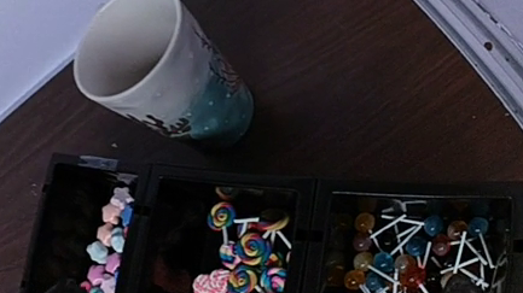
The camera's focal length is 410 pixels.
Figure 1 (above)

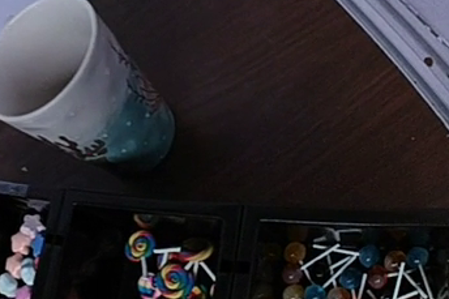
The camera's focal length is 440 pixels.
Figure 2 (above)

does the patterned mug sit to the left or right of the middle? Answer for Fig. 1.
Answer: left
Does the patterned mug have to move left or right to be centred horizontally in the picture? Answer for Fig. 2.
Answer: right
